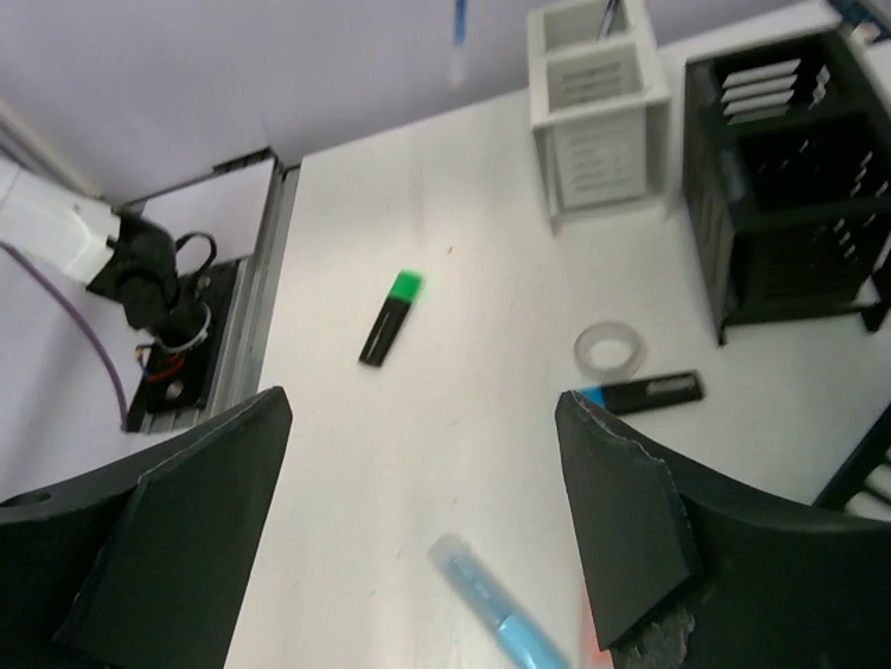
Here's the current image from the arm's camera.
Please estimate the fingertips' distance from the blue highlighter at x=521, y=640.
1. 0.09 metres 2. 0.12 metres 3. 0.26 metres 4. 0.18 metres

3

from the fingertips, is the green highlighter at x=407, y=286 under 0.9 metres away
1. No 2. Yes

2

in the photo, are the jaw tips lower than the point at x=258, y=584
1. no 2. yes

1

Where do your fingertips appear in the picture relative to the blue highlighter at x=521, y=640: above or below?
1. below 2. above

2

